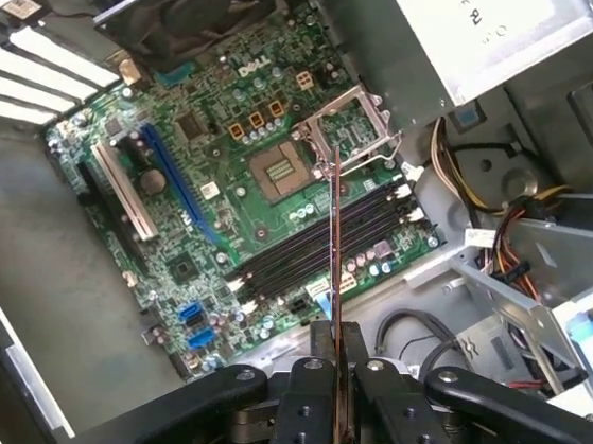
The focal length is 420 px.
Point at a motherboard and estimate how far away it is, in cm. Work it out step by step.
Position in the image: (197, 172)
Endpoints: (113, 254), (387, 118)
Size in pixels = sqrt((387 - 113)**2 + (254 - 118)**2) = 306 px
Physical size ~ 24.9 cm
Depth = focal length * physical size / size in pixels = 420 * 24.9 / 306 = 34.2 cm
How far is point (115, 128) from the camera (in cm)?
34.2
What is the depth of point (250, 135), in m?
0.337
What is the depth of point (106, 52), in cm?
29.3
